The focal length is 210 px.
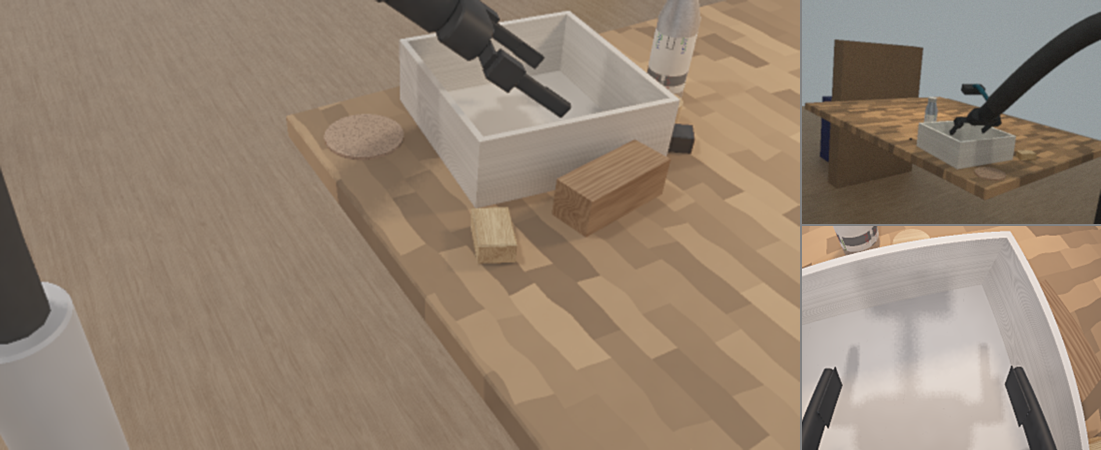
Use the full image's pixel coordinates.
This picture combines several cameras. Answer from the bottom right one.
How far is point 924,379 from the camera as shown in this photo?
0.585ft

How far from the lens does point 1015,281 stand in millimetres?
155

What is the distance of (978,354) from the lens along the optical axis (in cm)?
19.3

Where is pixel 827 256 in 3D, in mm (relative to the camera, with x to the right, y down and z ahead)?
(-138, -94, 200)

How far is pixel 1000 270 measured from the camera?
17.2cm

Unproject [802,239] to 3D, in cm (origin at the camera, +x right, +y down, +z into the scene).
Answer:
(-18.5, -12.8, 20.2)

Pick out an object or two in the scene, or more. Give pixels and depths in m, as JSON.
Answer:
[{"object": "bin", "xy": [909, 394], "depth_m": 0.173}]

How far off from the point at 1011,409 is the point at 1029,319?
0.278ft

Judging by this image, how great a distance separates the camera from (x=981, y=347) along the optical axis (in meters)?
0.195

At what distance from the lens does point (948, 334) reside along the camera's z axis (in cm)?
19.4

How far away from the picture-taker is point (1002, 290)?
178 millimetres

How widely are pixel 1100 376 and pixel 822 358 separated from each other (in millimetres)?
258

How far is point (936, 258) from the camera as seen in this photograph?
149mm
